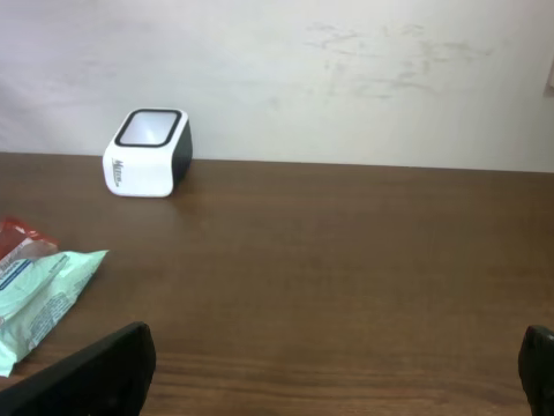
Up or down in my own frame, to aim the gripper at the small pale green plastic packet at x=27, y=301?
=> Move the gripper down.
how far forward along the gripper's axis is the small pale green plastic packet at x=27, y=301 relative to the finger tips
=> 6.0 inches along the approach axis.
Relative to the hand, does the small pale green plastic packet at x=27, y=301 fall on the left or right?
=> Left!
